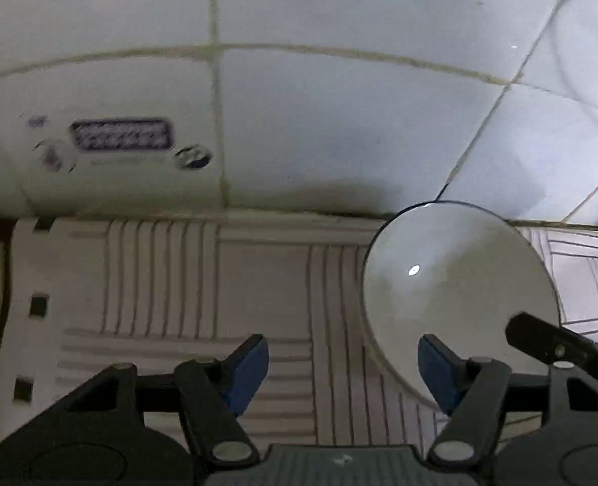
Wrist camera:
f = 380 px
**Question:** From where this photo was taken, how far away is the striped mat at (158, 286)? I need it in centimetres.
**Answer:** The camera is 21.3 cm from the striped mat at (158, 286).

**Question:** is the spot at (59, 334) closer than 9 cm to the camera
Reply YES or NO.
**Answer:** NO

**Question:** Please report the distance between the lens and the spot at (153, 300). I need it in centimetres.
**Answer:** That's 20.9 cm.

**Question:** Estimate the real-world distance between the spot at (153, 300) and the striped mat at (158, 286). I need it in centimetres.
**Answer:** About 0.9 cm, straight-line.

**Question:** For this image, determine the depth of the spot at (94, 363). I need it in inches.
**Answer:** Roughly 7.3 in.

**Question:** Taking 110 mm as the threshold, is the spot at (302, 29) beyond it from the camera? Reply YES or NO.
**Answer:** YES

